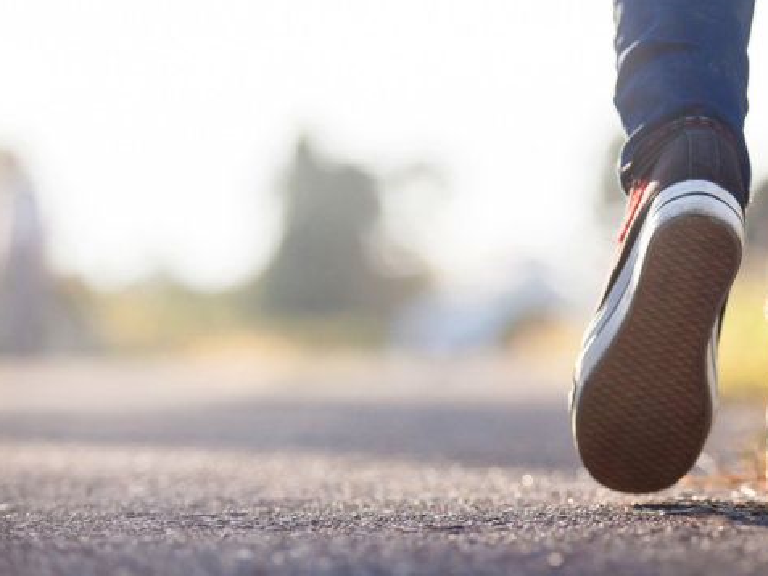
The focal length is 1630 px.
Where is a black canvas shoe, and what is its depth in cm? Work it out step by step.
Position in the image: (660, 316)
Endpoints: (622, 489), (706, 123)
Apparent span = √((706 − 622)² + (489 − 123)²) = 376 px
Physical span ≈ 28.0 cm
Distance from the camera = focal length × physical span / apparent span = 1630 × 28.0 / 376 = 121.4 cm
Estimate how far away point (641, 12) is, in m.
1.32
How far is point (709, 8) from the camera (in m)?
1.31
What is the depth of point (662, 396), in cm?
120.9
